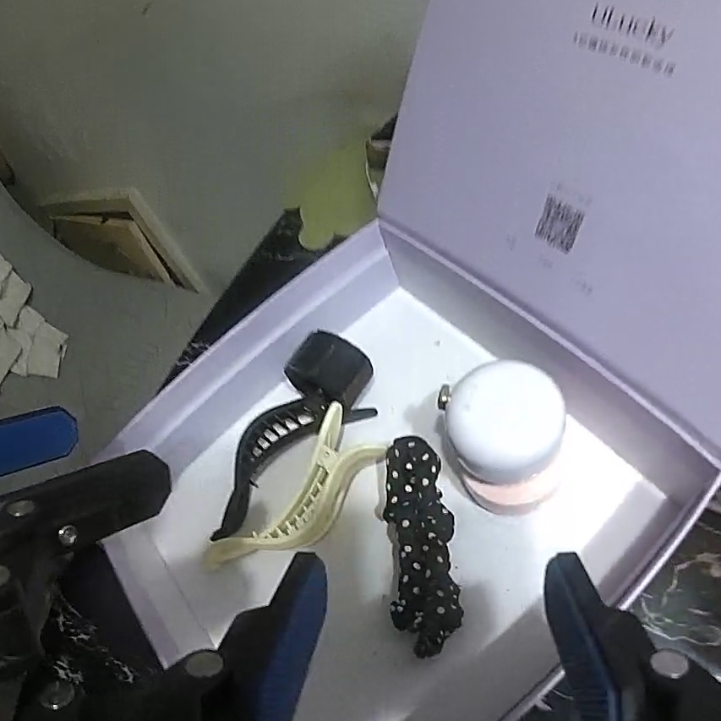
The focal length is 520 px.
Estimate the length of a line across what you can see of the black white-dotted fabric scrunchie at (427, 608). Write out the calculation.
Actual size ≈ 10.1 cm
Edges: (408, 436), (431, 655)
Size in pixels = sqrt((431 - 408)^2 + (655 - 436)^2) = 220 px
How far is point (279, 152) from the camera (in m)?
0.50
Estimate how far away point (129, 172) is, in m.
0.62
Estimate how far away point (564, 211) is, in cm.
19.5
